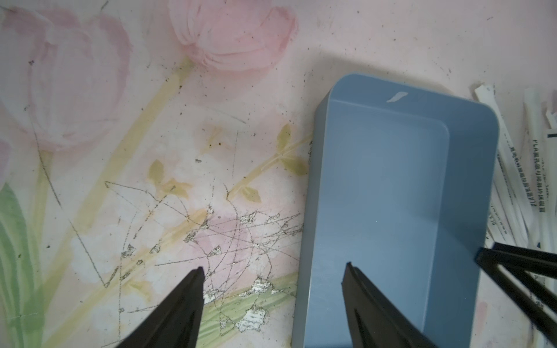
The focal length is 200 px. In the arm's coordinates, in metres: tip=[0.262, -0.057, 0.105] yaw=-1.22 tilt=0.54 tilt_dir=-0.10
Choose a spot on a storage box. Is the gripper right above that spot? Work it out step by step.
Storage box: at (389, 196)
Where the gripper would land: (251, 229)
Offset right in the image ≈ 0.149 m
Offset up in the image ≈ 0.025 m
Image right, in the arm's axes = (cos(yaw), sin(yaw)) = (cos(-1.22), sin(-1.22)) = (0.344, -0.939)
Image up, in the arm's axes = (-sin(yaw), cos(yaw)) = (0.939, 0.344)
Move = offset right · image right + offset up · image up = 0.149 · (0.344, -0.939) + 0.025 · (0.939, 0.344) = (0.075, -0.131) m
New position = tip + move = (0.262, -0.057) + (0.075, -0.131) = (0.337, -0.188) m
Length of the move = √(0.075² + (-0.131)²) = 0.151 m
Lined up (within 0.02 m)? 0.151 ≥ 0.02, so no
